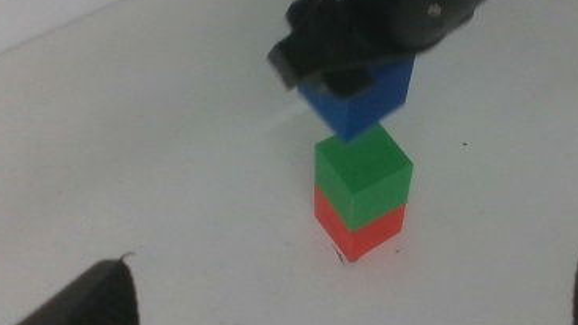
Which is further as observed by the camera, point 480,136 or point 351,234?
point 480,136

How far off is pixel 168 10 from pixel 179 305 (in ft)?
1.035

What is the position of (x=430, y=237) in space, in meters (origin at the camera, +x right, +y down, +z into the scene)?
(0.111, 0.059, 0.557)

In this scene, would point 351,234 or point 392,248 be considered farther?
point 392,248

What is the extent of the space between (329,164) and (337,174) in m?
0.011

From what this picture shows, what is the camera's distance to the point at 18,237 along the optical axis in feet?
1.939

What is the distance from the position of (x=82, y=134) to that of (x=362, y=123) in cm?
30.1

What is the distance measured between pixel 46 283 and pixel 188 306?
11.3 cm

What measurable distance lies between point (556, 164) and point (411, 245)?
0.145m

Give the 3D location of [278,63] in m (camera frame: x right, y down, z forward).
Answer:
(-0.005, -0.048, 0.343)

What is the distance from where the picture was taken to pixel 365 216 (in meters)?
0.506

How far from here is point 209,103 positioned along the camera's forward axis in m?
0.651

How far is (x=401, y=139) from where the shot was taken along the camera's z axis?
0.610 metres

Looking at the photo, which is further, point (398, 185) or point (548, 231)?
point (548, 231)

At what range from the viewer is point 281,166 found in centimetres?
60.6

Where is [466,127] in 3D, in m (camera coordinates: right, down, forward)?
(0.154, -0.031, 0.612)

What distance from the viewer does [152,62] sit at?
0.685 metres

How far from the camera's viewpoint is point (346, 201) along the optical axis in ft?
1.606

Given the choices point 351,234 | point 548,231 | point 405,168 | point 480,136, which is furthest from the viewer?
point 480,136

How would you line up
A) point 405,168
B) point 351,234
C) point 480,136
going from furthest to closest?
point 480,136 → point 351,234 → point 405,168

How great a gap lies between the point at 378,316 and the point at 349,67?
24.6 cm

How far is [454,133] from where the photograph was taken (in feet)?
1.997

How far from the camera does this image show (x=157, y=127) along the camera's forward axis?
642 millimetres
